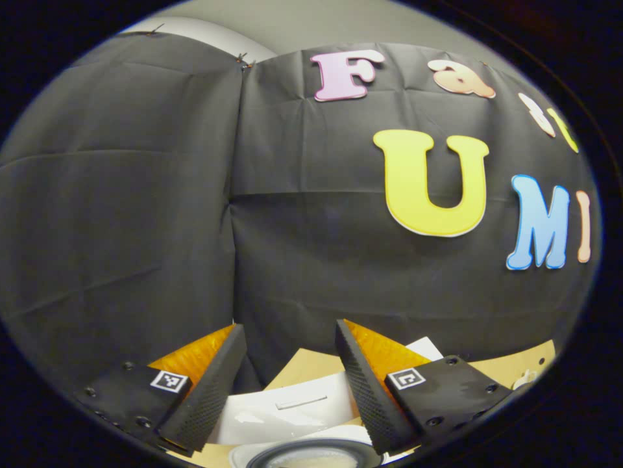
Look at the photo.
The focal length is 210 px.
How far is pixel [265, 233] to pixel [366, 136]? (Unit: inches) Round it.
19
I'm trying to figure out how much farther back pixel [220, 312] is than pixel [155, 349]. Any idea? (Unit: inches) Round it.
9
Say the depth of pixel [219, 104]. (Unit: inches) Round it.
24
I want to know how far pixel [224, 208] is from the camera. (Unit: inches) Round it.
27
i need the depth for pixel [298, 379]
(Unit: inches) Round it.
19
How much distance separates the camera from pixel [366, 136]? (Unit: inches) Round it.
22
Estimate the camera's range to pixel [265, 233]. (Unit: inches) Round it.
27
